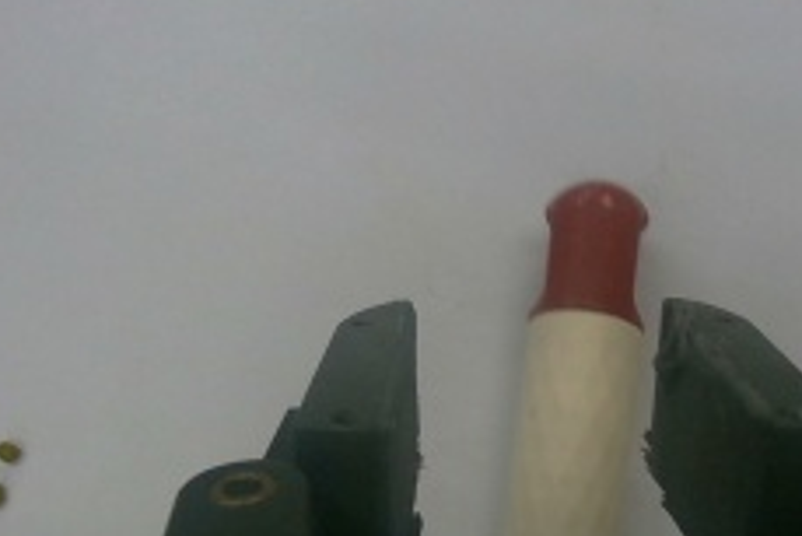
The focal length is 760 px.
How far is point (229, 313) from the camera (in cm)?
17.4
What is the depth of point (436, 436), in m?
0.162
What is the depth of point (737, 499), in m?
0.078
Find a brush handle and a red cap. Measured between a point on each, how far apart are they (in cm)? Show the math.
Brush handle: pixel (565, 492), depth: about 13.7 cm
Red cap: pixel (593, 250), depth: about 14.9 cm
Offset across the image: about 4.6 cm
Depth offset = 14.9 - 13.7 = 1.2 cm
Straight-line distance = sqrt(offset across the image^2 + depth offset^2) = sqrt(4.6^2 + 1.2^2) = 4.8 cm
